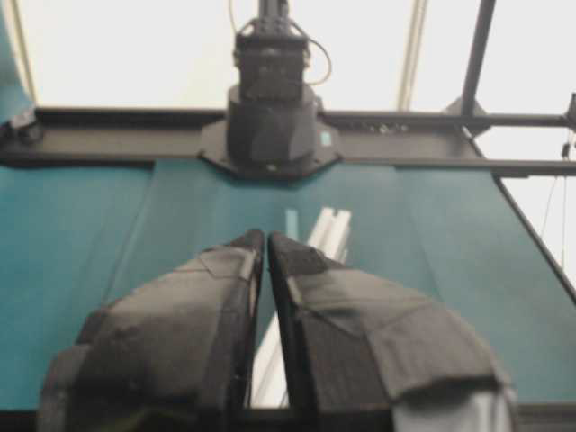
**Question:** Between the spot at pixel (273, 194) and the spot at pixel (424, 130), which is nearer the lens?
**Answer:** the spot at pixel (273, 194)

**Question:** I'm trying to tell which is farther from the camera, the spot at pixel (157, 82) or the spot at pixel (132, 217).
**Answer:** the spot at pixel (157, 82)

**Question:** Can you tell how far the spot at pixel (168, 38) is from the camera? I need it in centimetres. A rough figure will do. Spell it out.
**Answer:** one hundred fifty centimetres

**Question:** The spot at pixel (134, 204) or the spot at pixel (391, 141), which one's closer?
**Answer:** the spot at pixel (134, 204)

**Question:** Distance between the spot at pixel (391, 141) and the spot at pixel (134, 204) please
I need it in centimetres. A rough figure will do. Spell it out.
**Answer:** thirty-four centimetres

